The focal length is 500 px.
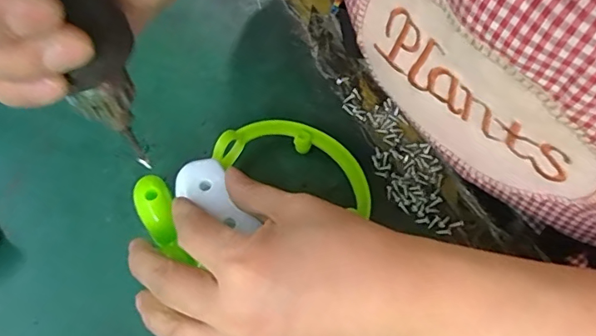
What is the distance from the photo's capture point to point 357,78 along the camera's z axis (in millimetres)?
349

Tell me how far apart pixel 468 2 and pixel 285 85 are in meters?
0.20

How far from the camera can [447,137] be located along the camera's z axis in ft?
0.83

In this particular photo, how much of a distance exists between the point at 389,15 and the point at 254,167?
136 millimetres

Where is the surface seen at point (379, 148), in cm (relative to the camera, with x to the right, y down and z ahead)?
(5.3, -1.3, 32.3)

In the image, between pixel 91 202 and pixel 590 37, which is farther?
pixel 91 202

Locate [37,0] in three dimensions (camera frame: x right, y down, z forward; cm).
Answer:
(-7.2, -4.6, 13.4)

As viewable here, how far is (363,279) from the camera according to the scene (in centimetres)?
20.0

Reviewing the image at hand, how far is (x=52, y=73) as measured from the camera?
15.3 cm

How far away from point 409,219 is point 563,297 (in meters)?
0.12

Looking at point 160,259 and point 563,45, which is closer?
point 563,45

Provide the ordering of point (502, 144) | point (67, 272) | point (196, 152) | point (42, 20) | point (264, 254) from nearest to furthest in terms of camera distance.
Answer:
point (42, 20) < point (264, 254) < point (502, 144) < point (67, 272) < point (196, 152)

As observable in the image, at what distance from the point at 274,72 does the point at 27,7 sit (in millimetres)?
234

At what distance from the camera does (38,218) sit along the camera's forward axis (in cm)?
30.9

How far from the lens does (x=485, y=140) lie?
9.01 inches

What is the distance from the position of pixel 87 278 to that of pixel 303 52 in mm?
210

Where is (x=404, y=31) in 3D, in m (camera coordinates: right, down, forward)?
(0.048, -0.062, 0.224)

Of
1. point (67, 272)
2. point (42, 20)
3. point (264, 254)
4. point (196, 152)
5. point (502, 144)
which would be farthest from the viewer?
point (196, 152)

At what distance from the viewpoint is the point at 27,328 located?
11.01 inches

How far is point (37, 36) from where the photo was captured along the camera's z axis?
0.462ft

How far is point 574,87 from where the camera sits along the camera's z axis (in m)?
0.16

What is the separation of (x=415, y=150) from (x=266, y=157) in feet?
0.31

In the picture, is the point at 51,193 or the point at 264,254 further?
the point at 51,193
